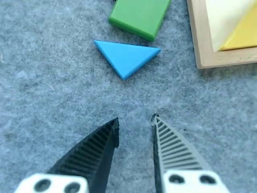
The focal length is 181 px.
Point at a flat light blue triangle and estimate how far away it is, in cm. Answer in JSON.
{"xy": [126, 56], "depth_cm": 12.2}
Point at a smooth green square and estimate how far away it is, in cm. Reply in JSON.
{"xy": [139, 14], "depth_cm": 12.2}
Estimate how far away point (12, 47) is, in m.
0.130
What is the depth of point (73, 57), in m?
0.129
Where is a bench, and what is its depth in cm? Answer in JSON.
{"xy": [48, 88], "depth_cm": 12.8}
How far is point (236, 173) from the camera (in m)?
0.124
